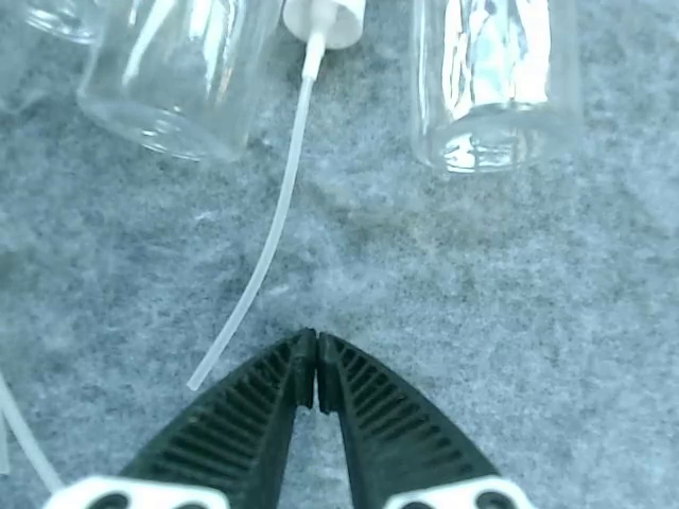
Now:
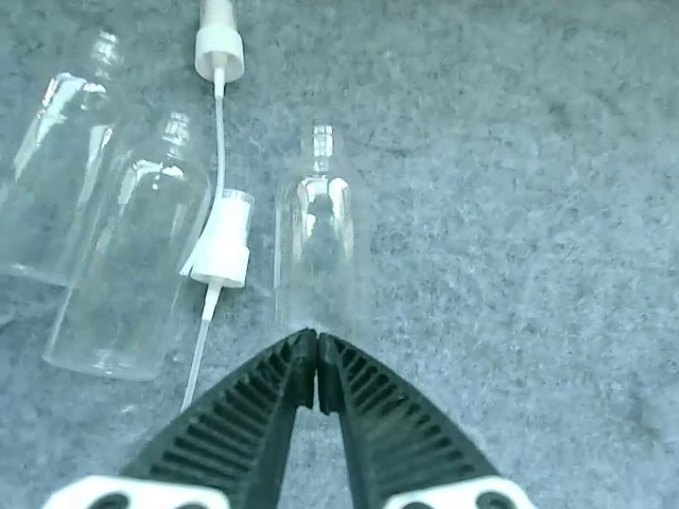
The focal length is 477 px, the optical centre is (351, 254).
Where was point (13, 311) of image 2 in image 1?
[46, 85]
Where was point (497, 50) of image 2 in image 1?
out of view
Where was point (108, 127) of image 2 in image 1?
out of view
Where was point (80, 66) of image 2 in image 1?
out of view
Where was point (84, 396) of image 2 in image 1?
[144, 196]
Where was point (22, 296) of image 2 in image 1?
[59, 67]
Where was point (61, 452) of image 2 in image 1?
[114, 267]
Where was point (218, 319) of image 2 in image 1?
[322, 93]
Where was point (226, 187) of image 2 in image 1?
out of view
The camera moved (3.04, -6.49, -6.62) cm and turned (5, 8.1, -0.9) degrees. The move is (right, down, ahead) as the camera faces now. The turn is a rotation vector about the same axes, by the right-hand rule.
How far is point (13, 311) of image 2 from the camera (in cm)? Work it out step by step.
Same point in image 1: (46, 85)
Lens distortion: small
Corrected for the turn = (46, 85) rotated by (-5, -8.1, 0.9) degrees = (-45, 109)
Disparity in y = 109 - 311 = -202 px
Pixels from centre = 109 - 254 = -145 px
Depth = (focal length · move down - pixels from centre · move ahead) / disparity = (477 · (-6.49) - (-145) · (-6.62)) / (-202) = (-3095.73 - 959.9) / (-202) = -4055.63 / (-202) = 20.1 cm
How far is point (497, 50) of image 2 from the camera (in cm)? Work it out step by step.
Same point in image 1: out of view, so can't triangulate
Depth by eye ≈ 26.2 cm
